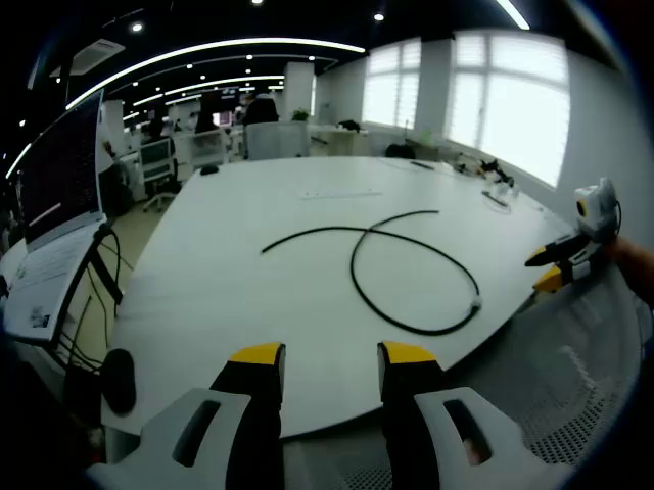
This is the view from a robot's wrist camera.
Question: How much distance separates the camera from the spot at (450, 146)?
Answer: Maybe 2.34 m.

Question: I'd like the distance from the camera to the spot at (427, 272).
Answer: 0.41 m, roughly.

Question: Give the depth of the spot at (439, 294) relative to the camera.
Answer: It's about 0.36 m away.

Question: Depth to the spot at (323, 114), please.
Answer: The camera is 5.24 m from the spot at (323, 114).

